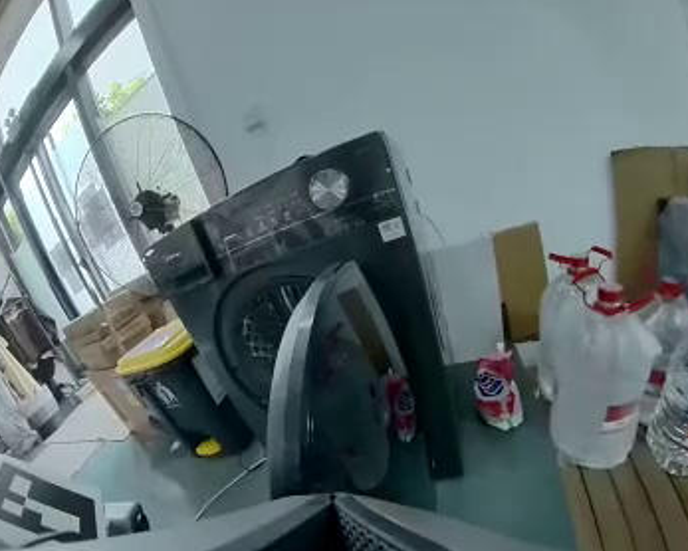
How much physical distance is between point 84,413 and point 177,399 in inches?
87.73

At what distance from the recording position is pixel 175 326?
1159mm

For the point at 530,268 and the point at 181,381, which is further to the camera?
the point at 530,268

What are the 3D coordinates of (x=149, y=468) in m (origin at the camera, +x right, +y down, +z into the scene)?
(-0.976, 0.901, 1.106)

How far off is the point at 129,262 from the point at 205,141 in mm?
1636

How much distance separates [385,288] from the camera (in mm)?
550

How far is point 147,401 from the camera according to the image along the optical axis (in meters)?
1.023

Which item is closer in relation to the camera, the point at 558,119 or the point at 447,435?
the point at 447,435

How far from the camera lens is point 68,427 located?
1.924 meters

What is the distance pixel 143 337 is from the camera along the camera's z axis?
4.669 ft

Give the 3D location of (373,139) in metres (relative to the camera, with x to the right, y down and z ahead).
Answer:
(0.048, -0.222, 0.491)

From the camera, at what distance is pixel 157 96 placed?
1.704m

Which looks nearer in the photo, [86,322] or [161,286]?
[161,286]

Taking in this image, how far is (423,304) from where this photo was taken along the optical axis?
548 millimetres

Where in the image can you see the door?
[320, 373]

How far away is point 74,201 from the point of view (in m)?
2.128

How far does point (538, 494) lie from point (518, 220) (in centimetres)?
99.7

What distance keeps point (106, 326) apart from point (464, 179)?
5.669 feet
